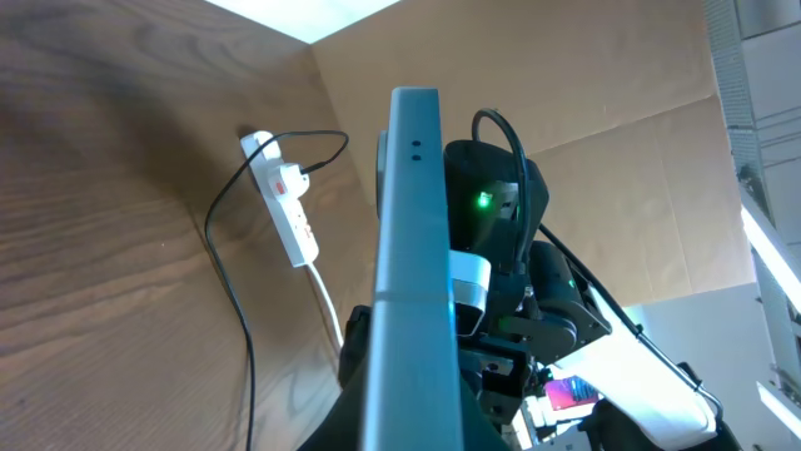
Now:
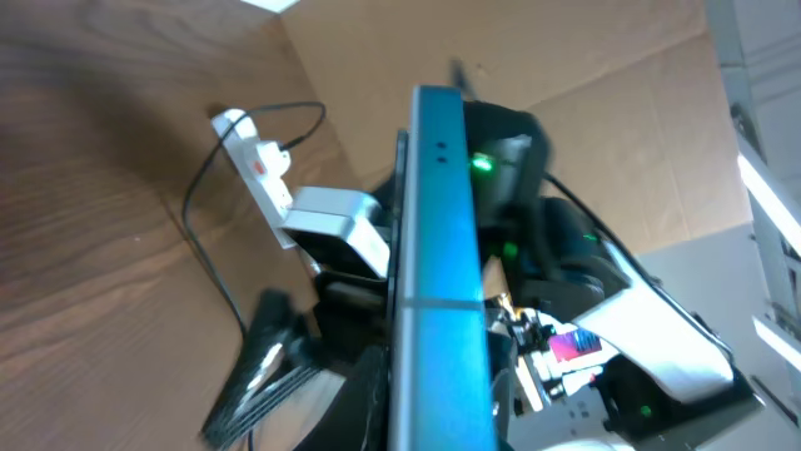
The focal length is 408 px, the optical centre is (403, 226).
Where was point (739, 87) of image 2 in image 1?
[748, 148]
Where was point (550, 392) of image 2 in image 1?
[542, 439]
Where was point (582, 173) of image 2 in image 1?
[589, 220]
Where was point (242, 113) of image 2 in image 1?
[270, 136]
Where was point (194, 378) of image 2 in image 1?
[199, 385]
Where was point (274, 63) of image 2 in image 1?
[302, 90]
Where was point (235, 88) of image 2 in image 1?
[266, 112]
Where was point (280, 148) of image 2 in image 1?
[302, 171]
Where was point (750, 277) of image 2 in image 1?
[755, 340]
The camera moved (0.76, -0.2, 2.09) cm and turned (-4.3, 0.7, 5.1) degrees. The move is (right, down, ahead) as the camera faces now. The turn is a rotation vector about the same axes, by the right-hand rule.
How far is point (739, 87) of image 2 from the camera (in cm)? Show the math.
In image 1: (748, 148)
Lens distortion: small
Corrected for the turn = (748, 148) rotated by (4.3, -0.7, -5.1) degrees = (737, 86)
Shift in x = 737 - 739 = -2 px, too small to triangulate
Depth by eye ~ 286.4 cm
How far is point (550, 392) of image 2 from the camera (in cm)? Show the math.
In image 1: (542, 439)
Lens distortion: small
Corrected for the turn = (542, 439) rotated by (4.3, -0.7, -5.1) degrees = (548, 388)
Shift in y = 388 - 392 = -4 px, too small to triangulate
Depth by eye ~ 246.5 cm
